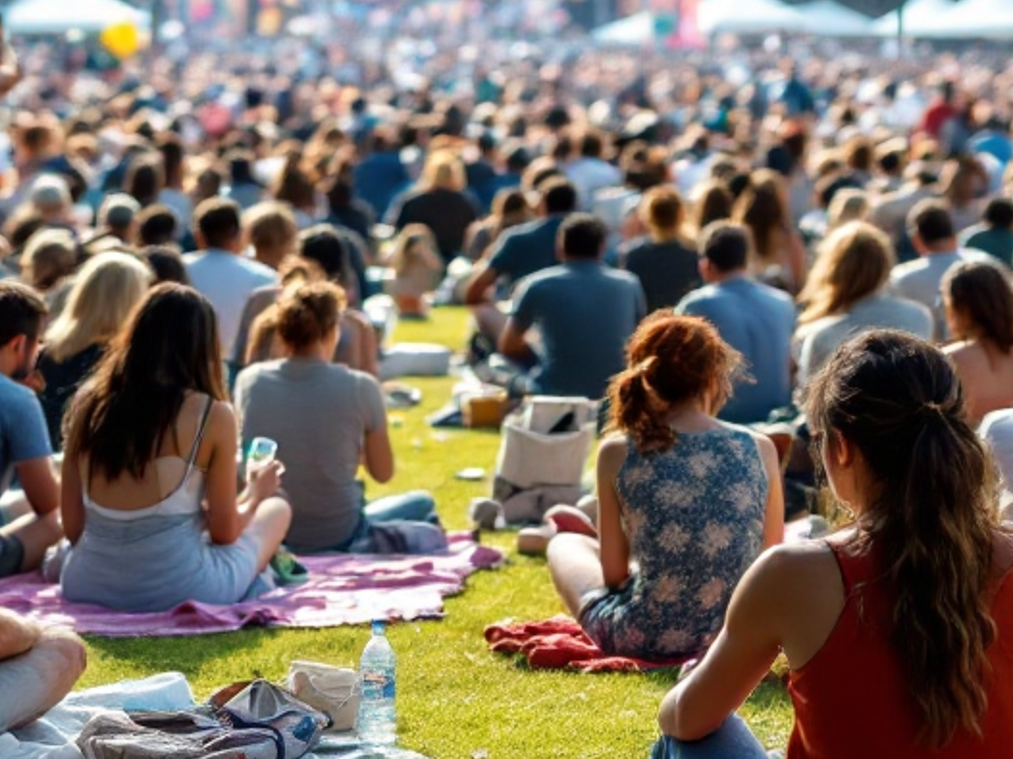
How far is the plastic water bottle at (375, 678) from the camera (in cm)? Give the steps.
Opposite edges: (376, 620), (375, 752)
Actual span ≈ 34.5 cm
Apparent span = sqrt((376 - 375)^2 + (752 - 620)^2) = 132 px
Focal length ≈ 2510 px
Depth = focal length * actual span / apparent span = 2510 * 34.5 / 132 = 656.0 cm
